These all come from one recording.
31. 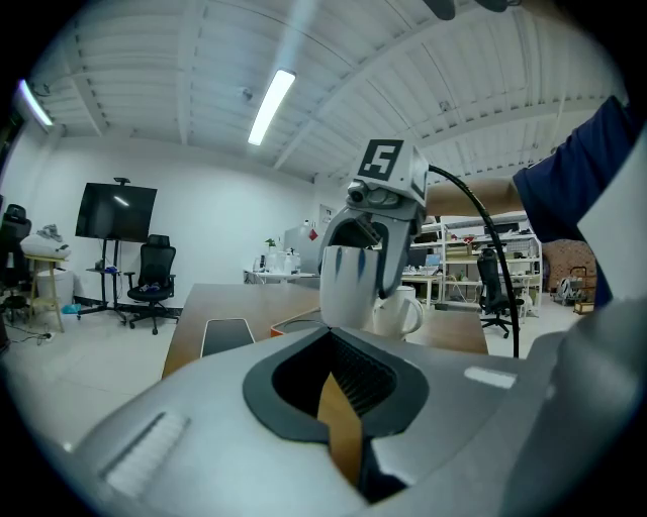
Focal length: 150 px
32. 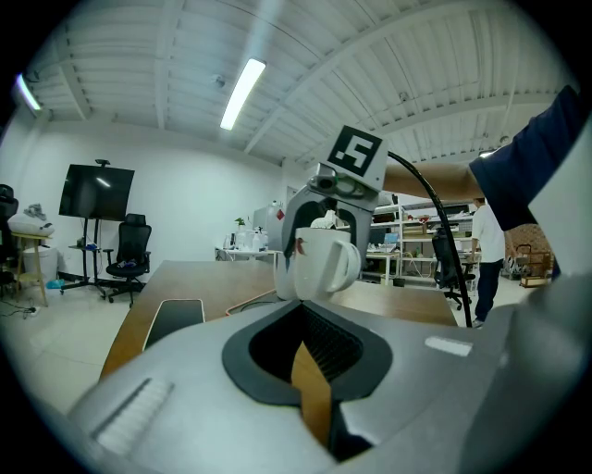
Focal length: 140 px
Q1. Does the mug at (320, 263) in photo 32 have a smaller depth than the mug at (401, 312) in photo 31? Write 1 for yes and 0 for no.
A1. 1

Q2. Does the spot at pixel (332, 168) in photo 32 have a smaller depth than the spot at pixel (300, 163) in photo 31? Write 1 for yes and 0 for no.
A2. 1

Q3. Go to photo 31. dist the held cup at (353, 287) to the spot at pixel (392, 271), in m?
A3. approximately 0.05 m

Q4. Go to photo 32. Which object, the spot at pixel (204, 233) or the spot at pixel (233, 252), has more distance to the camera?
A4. the spot at pixel (204, 233)

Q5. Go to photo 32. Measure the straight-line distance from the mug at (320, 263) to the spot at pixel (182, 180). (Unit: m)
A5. approximately 2.94 m

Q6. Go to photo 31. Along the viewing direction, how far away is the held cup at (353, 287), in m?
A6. approximately 0.15 m

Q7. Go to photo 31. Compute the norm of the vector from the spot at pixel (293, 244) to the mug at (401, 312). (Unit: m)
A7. approximately 2.40 m

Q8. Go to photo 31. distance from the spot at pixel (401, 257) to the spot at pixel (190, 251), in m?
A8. approximately 2.84 m

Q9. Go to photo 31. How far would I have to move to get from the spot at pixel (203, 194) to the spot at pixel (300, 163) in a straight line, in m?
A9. approximately 2.02 m

